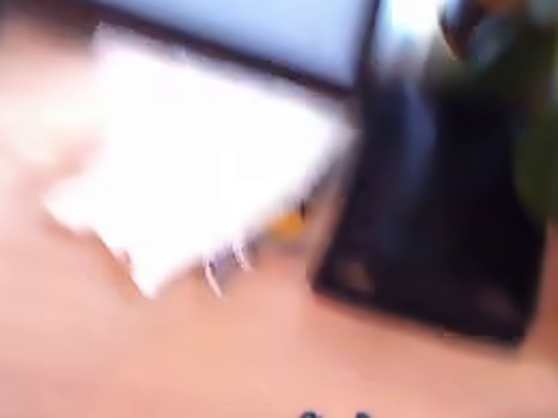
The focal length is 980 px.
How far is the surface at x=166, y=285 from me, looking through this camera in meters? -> Close to 0.430 m.
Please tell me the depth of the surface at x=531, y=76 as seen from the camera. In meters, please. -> 0.403 m, roughly.
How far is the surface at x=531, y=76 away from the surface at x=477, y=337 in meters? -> Looks like 0.114 m.
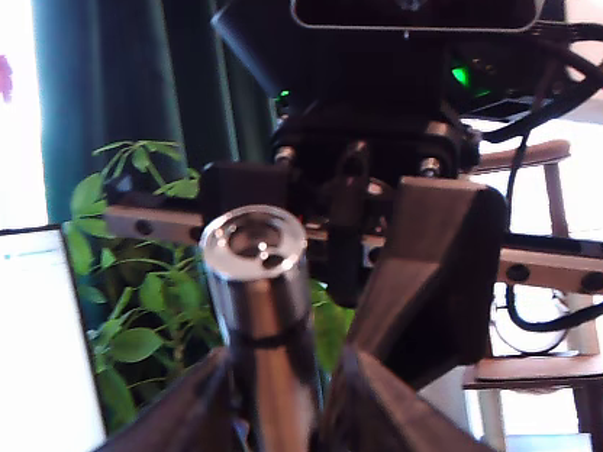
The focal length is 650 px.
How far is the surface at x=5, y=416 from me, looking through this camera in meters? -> Close to 0.503 m.
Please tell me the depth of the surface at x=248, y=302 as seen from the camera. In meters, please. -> 0.101 m, roughly.
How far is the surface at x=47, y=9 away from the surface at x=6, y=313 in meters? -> Looks like 1.437 m.
